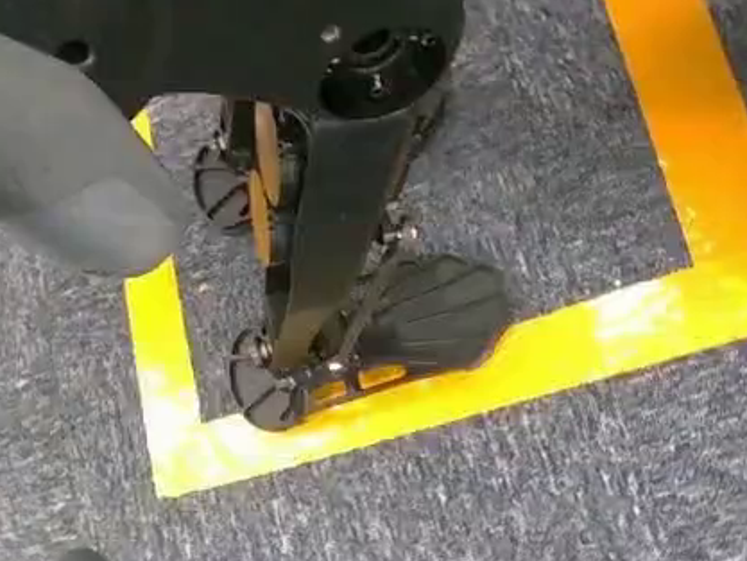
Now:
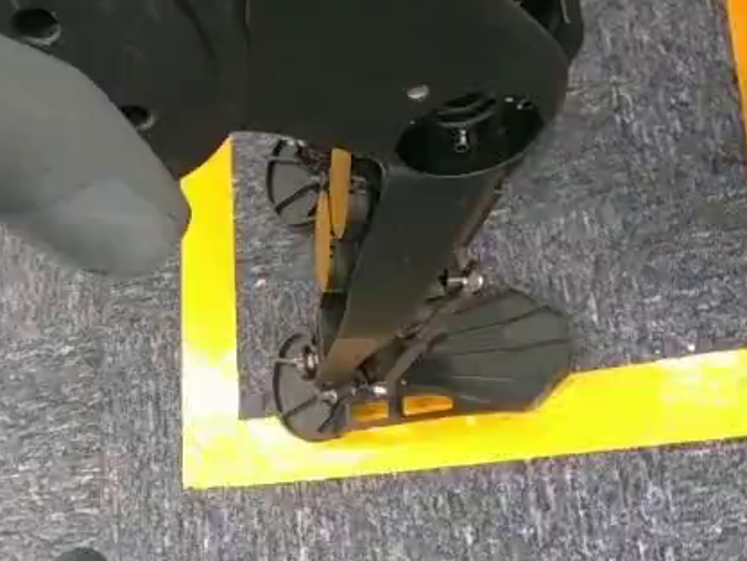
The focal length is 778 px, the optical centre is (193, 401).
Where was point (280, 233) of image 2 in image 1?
[215, 237]
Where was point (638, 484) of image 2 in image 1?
[591, 418]
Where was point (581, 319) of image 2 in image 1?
[512, 273]
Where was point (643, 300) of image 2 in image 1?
[567, 245]
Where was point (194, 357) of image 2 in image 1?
[149, 371]
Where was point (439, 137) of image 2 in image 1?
[356, 81]
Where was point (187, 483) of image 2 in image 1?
[160, 493]
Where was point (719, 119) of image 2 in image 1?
[605, 72]
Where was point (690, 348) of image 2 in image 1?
[616, 283]
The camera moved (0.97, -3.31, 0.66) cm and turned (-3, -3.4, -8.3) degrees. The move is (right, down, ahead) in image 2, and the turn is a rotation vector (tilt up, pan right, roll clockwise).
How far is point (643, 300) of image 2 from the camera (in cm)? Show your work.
In image 1: (567, 245)
Lens distortion: small
Corrected for the turn = (567, 245) rotated by (3, 3.4, 8.3) degrees = (652, 258)
Parallax in y = 258 - 300 = -42 px
Pixels from centre = 258 - 401 = -143 px
Depth = (focal length * move down - pixels from centre * move ahead) / parallax = (778 * (-3.31) - (-143) * 0.66) / (-42) = (-2575.18 - (-94.38)) / (-42) = -2480.8 / (-42) = 59.1 cm
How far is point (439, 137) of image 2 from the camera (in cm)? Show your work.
In image 1: (356, 81)
Lens distortion: small
Corrected for the turn = (356, 81) rotated by (3, 3.4, 8.3) degrees = (459, 58)
Parallax in y = 58 - 137 = -79 px
Pixels from centre = 58 - 401 = -343 px
Depth = (focal length * move down - pixels from centre * move ahead) / parallax = (778 * (-3.31) - (-343) * 0.66) / (-79) = (-2575.18 - (-226.38)) / (-79) = -2348.8 / (-79) = 29.7 cm
